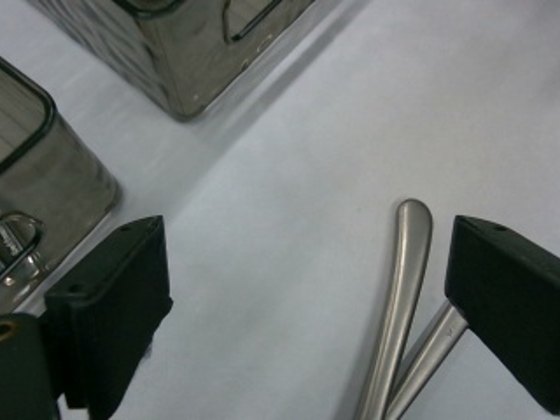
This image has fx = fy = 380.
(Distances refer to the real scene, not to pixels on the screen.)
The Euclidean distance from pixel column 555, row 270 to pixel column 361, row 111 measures 15.2 cm.
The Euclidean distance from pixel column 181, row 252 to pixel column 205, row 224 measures 1.8 cm.
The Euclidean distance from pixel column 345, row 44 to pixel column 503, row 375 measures 18.9 cm.
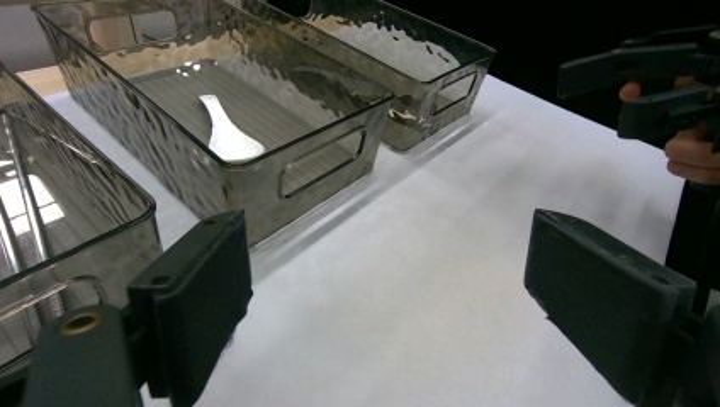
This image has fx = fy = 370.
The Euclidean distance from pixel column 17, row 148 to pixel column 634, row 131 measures 41.8 cm.
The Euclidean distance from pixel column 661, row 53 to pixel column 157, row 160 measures 35.7 cm.
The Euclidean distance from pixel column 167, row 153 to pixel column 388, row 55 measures 34.5 cm.
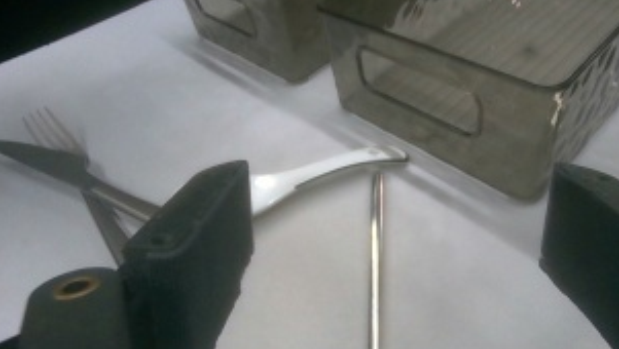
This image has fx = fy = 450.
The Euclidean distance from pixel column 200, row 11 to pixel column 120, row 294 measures 36.2 cm.
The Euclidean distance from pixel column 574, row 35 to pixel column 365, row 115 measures 17.6 cm.
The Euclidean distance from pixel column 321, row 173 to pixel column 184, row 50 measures 22.9 cm.
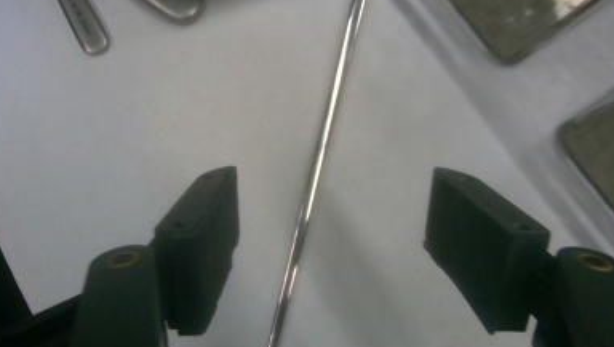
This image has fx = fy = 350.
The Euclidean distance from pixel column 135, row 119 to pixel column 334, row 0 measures 11.5 cm.
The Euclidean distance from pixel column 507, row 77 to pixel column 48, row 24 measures 22.9 cm.
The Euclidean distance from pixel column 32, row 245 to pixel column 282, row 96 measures 12.6 cm.
